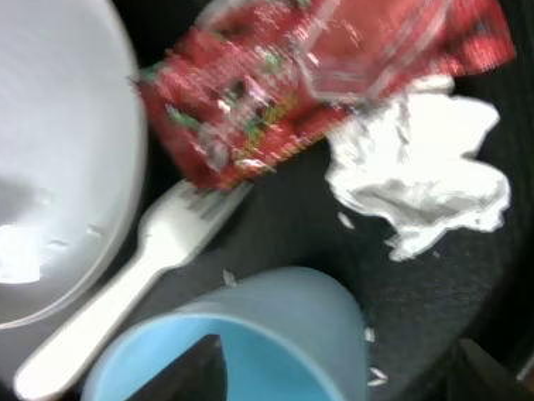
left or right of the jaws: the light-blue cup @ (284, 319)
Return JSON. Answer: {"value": "left"}
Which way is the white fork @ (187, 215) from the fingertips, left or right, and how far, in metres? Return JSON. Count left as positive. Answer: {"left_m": 0.061}
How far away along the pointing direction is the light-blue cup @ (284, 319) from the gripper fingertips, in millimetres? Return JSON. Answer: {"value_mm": 23}
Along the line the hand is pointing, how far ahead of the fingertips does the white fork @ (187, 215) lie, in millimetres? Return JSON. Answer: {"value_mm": 100}
